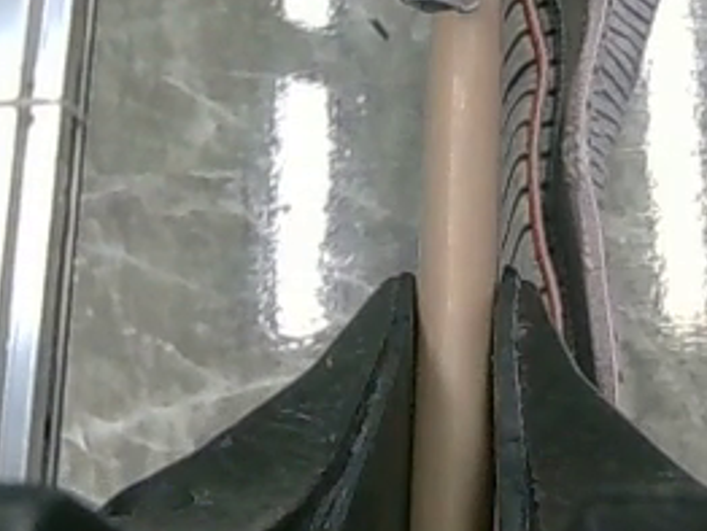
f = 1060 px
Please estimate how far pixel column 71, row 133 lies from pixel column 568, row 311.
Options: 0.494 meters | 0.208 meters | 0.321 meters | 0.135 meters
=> 0.321 meters
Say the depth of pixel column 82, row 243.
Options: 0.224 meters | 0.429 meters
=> 0.429 meters
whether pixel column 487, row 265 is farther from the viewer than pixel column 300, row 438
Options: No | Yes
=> Yes
